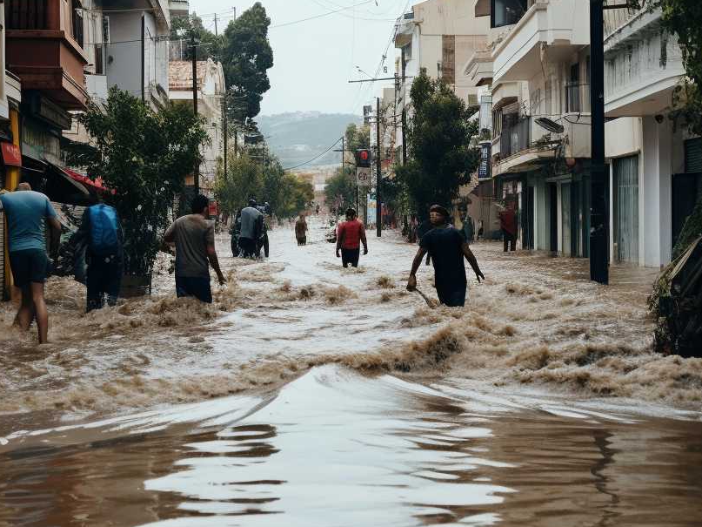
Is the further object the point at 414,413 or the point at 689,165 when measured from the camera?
the point at 689,165

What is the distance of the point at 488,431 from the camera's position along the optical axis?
7470mm

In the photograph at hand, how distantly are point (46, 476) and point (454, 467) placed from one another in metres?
1.98

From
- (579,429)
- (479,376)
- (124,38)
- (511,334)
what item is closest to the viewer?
(579,429)

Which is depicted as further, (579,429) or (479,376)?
(479,376)

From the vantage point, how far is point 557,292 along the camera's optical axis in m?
18.7

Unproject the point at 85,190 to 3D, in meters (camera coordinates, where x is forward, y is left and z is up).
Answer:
(28.13, 6.08, 1.67)

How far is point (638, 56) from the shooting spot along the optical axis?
28.2 meters

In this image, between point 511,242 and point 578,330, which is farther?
point 511,242

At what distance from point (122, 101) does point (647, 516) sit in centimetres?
1741

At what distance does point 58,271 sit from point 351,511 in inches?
824

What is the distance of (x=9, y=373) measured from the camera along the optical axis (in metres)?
10.6

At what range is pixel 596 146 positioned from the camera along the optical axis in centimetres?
2060

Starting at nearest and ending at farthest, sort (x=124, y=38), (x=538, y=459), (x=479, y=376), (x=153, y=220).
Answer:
(x=538, y=459), (x=479, y=376), (x=153, y=220), (x=124, y=38)

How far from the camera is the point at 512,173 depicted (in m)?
55.6

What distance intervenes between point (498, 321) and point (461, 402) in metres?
4.93

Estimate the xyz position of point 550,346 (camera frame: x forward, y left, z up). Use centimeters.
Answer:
(1225, -195, -81)

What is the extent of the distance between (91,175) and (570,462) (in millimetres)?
16098

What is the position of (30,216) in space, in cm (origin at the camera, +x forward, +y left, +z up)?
(1355, 355, 52)

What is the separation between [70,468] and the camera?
20.1 ft

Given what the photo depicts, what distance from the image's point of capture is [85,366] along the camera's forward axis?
36.5 ft

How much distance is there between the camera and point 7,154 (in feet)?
72.9

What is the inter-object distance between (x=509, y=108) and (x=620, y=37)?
91.8 feet
